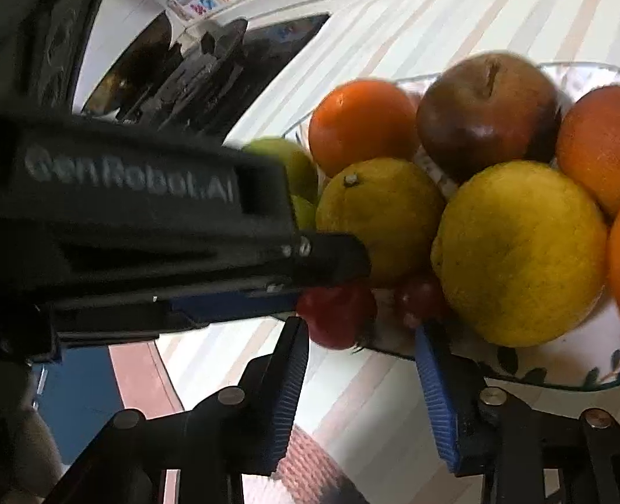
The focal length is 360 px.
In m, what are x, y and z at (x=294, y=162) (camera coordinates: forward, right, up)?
(0.203, -0.009, 0.051)

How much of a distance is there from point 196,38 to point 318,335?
1123 millimetres

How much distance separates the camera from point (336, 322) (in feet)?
0.441

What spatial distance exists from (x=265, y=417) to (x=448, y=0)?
0.356 metres

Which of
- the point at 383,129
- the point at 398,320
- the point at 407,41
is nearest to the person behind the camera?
the point at 398,320

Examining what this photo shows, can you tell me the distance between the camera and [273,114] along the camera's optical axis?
0.345m

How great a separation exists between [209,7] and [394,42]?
69.7 centimetres

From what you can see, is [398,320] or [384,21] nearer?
[398,320]

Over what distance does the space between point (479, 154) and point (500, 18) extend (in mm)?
191

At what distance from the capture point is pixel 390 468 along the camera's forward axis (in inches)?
5.55

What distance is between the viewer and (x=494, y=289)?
9.2cm

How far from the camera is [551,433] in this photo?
0.202ft

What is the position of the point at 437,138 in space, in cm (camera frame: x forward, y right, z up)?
(13.4, 5.0, 4.6)

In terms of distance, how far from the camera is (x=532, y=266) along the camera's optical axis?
0.084 m

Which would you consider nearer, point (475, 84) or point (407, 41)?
point (475, 84)

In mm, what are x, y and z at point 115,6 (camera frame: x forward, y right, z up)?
(785, -626, 719)

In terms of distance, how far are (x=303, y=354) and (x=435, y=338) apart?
0.142 ft

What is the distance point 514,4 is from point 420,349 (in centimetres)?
28.4

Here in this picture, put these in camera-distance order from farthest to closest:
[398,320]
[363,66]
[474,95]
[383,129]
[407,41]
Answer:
[363,66] > [407,41] > [383,129] > [398,320] > [474,95]

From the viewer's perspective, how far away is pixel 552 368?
0.098 meters

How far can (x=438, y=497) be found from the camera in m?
0.122

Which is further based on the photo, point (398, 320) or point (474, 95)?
point (398, 320)

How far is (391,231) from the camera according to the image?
0.131m
